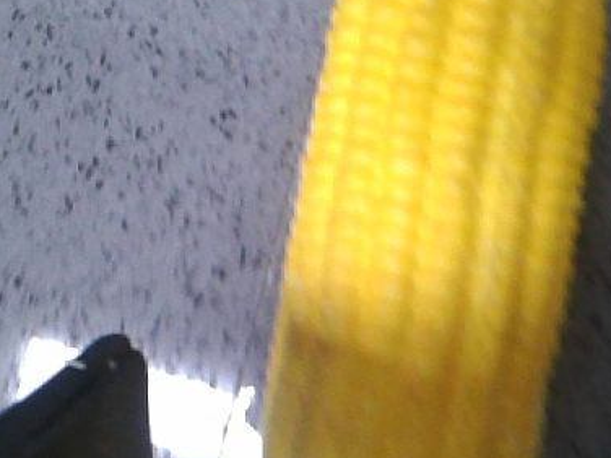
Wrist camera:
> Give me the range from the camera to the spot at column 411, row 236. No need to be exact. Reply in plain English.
The spot at column 411, row 236 sits about 13 cm away.
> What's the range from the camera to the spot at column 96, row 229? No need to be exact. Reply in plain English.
Depth: 19 cm.
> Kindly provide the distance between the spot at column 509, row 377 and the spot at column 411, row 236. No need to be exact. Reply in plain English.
It comes to 3 cm.
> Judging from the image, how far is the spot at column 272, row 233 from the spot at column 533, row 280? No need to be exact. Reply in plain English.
It comes to 7 cm.
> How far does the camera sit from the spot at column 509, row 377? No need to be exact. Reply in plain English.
It's roughly 13 cm from the lens.
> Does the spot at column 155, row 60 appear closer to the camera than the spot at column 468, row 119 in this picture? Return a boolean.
false
